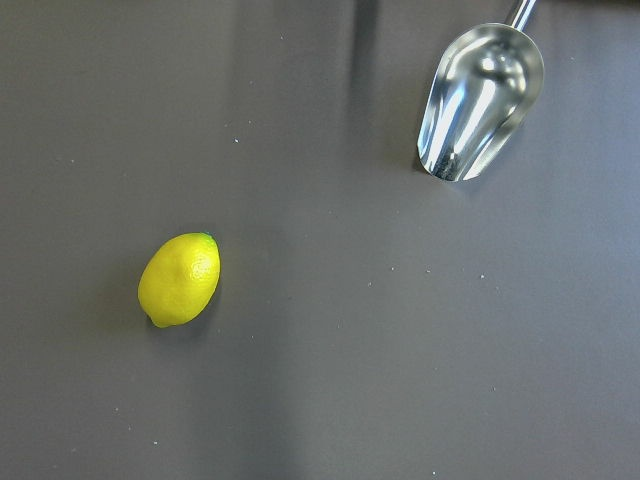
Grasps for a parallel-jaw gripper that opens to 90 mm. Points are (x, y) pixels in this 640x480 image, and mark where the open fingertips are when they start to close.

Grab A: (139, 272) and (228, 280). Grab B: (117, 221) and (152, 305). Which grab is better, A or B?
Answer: A

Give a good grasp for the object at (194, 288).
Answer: [[159, 240], [207, 321]]

